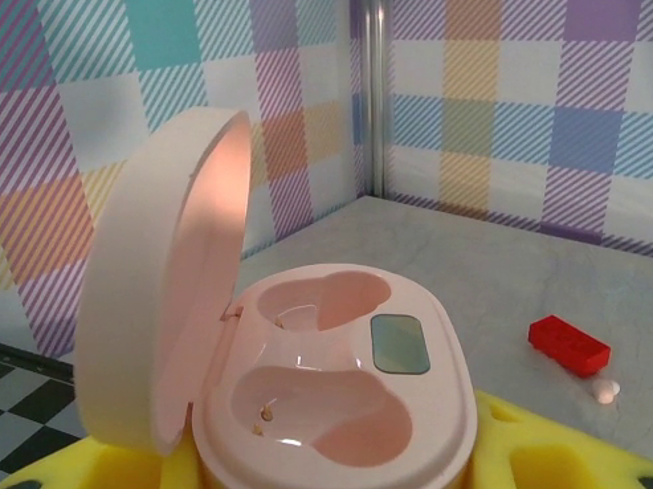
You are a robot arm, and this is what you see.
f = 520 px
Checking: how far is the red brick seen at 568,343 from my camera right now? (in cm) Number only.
46.5
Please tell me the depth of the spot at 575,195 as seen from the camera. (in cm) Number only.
75.4
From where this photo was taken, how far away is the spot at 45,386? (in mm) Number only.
419
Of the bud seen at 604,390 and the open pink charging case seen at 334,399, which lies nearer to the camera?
open pink charging case
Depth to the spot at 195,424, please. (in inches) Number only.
2.7
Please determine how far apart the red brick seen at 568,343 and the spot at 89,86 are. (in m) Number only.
0.518
